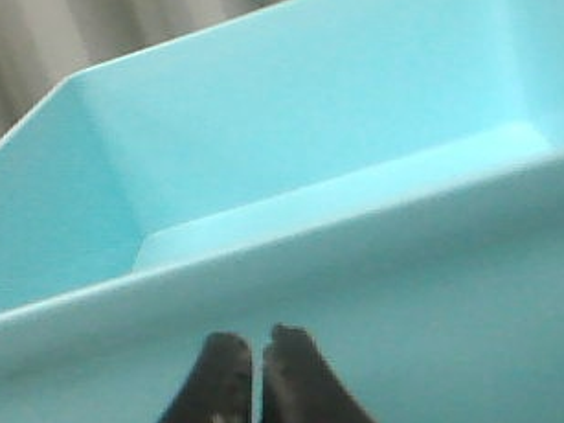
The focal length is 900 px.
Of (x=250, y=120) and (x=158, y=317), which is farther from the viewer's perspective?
(x=250, y=120)

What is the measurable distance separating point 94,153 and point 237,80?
0.082m

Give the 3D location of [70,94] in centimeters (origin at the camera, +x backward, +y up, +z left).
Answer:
(-45.4, 5.9, 10.7)

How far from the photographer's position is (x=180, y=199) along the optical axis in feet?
1.584

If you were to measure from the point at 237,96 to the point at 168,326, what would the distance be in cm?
28.7

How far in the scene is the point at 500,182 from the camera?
17.3cm

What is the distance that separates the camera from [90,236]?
0.422m

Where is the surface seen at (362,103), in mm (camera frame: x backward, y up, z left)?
(-462, 55, -41)

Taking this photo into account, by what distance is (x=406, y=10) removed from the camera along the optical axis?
44.4cm

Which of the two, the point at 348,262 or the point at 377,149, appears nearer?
the point at 348,262

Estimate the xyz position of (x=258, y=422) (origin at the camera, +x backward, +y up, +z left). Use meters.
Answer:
(-0.114, -0.026, 0.003)

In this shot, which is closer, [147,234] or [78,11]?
[147,234]

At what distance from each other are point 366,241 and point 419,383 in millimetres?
36

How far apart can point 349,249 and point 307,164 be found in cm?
29.8

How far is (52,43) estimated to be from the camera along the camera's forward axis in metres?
0.661

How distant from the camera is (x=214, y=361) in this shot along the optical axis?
0.101 metres

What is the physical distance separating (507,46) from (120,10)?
0.336 metres

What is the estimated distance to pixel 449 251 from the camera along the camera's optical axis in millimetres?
179

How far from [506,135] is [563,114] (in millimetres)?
76

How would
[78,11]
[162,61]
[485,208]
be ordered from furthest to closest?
1. [78,11]
2. [162,61]
3. [485,208]

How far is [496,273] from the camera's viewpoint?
0.594ft

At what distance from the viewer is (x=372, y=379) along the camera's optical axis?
7.53 inches

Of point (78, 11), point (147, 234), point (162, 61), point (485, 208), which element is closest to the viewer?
point (485, 208)
